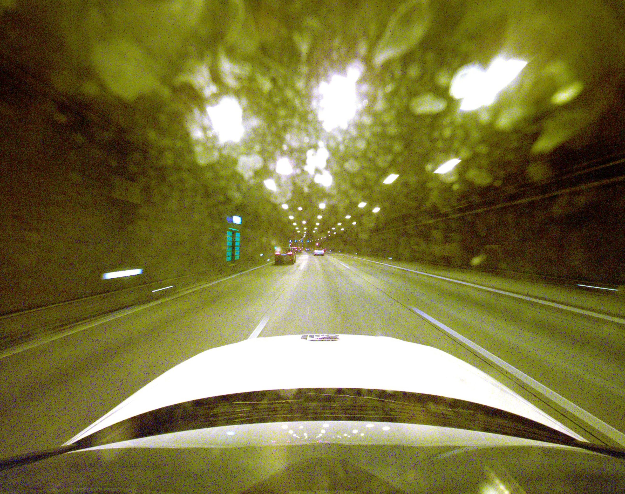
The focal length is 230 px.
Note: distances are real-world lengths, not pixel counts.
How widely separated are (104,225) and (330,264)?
16.4 meters

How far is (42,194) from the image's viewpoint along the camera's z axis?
17.5ft

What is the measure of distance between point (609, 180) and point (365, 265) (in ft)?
43.7

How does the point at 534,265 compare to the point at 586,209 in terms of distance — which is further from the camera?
the point at 534,265

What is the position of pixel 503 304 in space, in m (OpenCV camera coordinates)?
(4.73, 1.48, 5.94)

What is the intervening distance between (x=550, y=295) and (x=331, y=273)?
351 inches

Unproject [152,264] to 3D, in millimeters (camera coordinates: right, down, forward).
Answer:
(-6296, 732, 8987)

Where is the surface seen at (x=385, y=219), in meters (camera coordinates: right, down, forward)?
(8.21, -3.12, 28.01)

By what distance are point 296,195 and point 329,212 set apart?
26.0ft

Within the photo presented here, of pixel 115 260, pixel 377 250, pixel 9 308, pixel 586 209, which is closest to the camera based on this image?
pixel 9 308

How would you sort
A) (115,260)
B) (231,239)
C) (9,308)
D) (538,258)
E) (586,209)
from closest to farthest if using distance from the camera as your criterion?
(9,308) → (115,260) → (586,209) → (538,258) → (231,239)

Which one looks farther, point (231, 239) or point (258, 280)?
point (231, 239)

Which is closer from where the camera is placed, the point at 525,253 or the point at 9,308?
the point at 9,308

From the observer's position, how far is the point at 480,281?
988 cm

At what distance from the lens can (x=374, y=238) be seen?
38.0 m

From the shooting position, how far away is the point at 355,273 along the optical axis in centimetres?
1324

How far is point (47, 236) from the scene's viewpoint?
5447mm

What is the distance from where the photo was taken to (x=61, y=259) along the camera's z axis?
577 centimetres

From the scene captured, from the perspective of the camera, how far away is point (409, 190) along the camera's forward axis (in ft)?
47.1

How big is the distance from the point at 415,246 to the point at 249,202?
16062 mm

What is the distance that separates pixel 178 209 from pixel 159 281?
3.26 meters

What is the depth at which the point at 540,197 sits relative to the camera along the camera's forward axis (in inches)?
392

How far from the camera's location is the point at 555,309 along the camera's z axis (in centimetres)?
547
